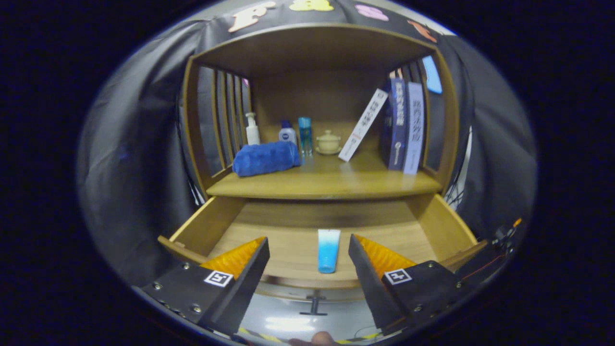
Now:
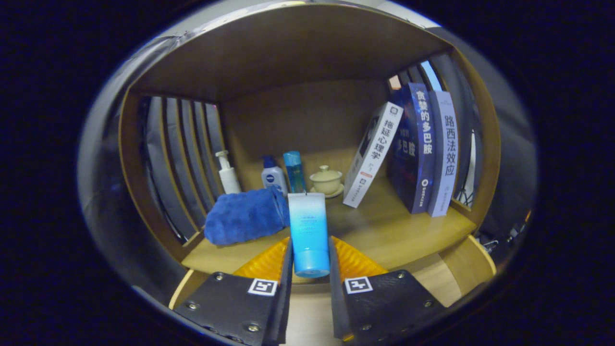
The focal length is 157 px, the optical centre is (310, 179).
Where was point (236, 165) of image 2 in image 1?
[259, 125]
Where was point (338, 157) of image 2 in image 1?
[341, 127]
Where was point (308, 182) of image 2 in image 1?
[314, 142]
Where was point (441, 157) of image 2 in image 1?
[409, 128]
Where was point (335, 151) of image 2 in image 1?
[338, 123]
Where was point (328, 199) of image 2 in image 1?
[328, 155]
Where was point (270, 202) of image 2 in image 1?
[286, 146]
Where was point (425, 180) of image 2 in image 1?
[398, 144]
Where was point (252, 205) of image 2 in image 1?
[272, 148]
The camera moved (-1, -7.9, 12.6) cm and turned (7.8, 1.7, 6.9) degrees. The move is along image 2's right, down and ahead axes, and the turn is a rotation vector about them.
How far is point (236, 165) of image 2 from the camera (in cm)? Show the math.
In image 1: (259, 125)
Lens distortion: too large to triangulate
Depth ≈ 45.0 cm
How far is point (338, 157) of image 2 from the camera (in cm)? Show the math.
In image 1: (341, 127)
Lens distortion: too large to triangulate
Depth ≈ 45.1 cm
